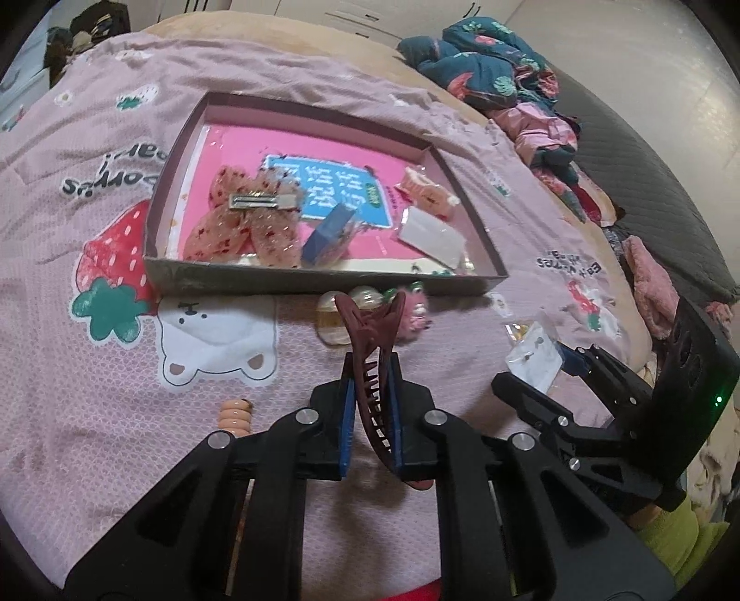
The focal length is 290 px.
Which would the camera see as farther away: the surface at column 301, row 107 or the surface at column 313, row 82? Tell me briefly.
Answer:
The surface at column 313, row 82 is the more distant one.
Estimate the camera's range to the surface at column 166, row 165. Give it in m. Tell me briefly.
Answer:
It's roughly 0.148 metres from the lens.
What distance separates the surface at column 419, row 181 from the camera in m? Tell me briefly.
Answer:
The depth is 0.294 metres.
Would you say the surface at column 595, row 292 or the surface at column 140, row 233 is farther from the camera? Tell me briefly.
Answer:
The surface at column 595, row 292 is the more distant one.
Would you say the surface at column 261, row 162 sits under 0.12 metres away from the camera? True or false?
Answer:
False.
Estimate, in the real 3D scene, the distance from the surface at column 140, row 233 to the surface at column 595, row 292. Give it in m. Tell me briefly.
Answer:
It comes to 0.694 metres.
